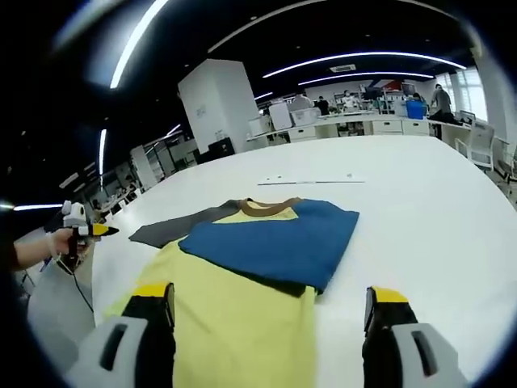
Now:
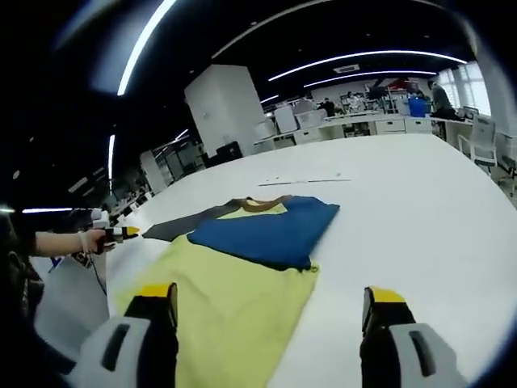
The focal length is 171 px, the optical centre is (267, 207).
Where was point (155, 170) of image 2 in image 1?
[146, 165]
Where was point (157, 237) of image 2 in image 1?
[145, 241]
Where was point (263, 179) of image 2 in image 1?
[263, 178]
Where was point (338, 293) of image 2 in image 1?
hidden
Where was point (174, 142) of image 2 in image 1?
[166, 137]
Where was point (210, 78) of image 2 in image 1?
[205, 72]
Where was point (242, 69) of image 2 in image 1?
[238, 65]
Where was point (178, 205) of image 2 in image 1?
[168, 204]
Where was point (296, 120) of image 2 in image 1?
[291, 118]
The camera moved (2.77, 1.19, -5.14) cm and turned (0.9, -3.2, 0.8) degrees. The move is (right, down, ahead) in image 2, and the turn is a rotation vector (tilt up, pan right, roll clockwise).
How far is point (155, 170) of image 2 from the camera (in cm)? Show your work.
Match in image 1: (146, 165)
Lens distortion: too large to triangulate
Depth by eye ≈ 511.8 cm
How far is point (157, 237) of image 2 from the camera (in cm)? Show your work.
Match in image 1: (145, 241)
Lens distortion: too large to triangulate
Depth by eye ≈ 45.6 cm
